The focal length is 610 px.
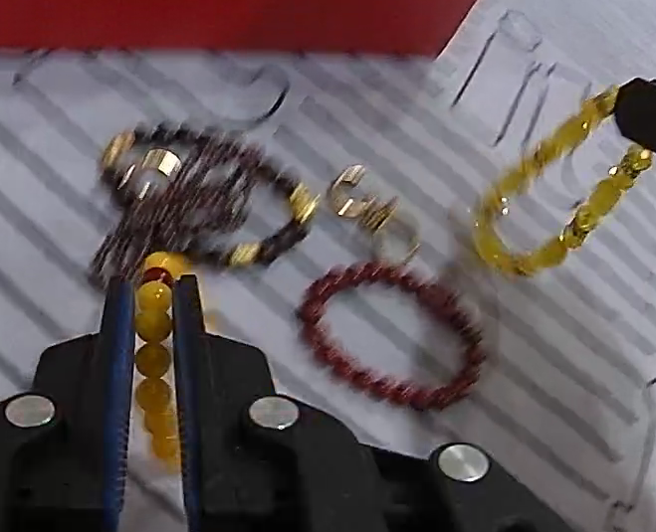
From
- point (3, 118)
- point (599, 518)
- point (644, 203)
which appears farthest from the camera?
point (644, 203)

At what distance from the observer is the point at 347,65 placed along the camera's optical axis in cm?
25.8

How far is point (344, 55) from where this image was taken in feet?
0.850

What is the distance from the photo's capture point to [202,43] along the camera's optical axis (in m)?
0.224

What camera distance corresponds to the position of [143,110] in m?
0.211

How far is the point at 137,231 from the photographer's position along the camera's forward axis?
0.190 metres

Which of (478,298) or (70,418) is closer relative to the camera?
(70,418)

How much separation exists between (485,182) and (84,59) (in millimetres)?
175

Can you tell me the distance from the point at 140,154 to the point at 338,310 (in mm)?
88

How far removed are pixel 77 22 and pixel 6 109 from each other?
4.1 cm

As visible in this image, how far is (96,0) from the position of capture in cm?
18.5

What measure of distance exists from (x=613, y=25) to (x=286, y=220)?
1.005ft

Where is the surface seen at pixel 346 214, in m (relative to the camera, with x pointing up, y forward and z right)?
(0.019, 0.229, 0.007)

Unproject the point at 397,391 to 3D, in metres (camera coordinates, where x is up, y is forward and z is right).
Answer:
(-0.043, 0.206, 0.025)

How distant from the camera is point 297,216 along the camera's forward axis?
21.8 cm

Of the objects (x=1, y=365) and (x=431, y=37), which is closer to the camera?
(x=1, y=365)

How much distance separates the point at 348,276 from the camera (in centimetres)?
21.5
